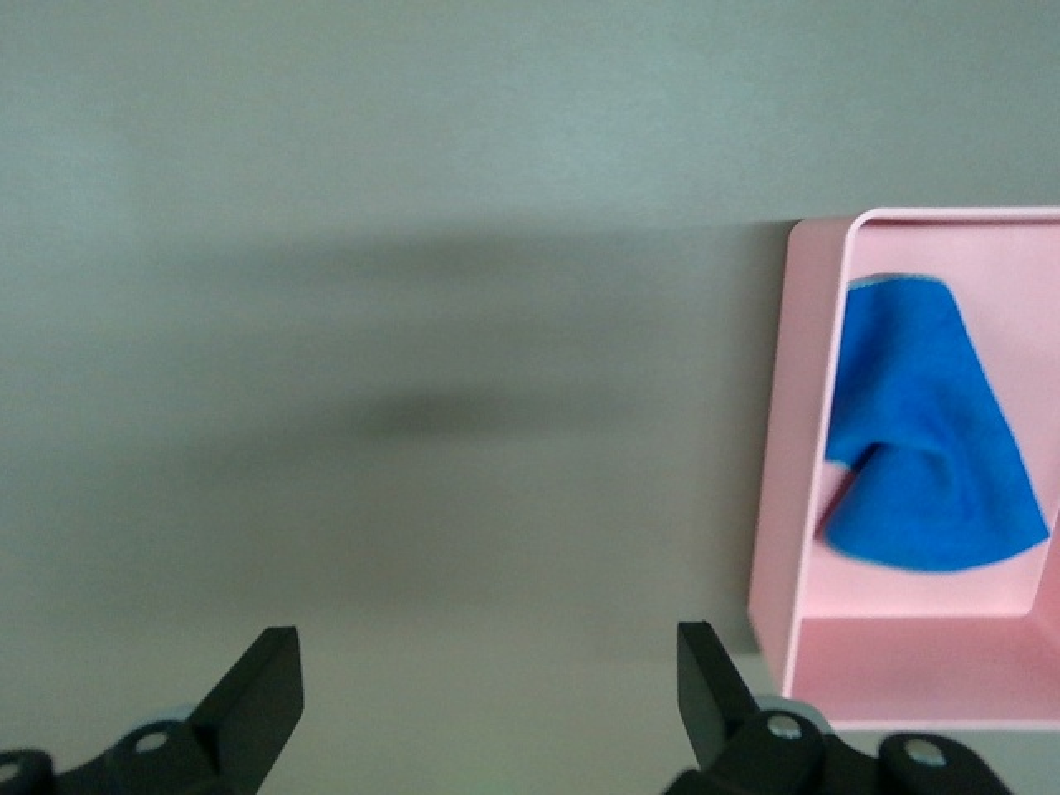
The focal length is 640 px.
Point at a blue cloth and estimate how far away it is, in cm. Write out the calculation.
Location: (939, 497)
Endpoints: (936, 280), (936, 570)
Span in pixels = 570 - 280 = 290 px
Physical span ~ 19.6 cm
Distance = focal length * physical span / span in pixels = 640 * 19.6 / 290 = 43.3 cm
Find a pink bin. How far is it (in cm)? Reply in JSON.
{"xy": [885, 646], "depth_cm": 47.2}
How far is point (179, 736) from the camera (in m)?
0.106
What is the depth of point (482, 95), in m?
0.387
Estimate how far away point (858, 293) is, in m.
0.418
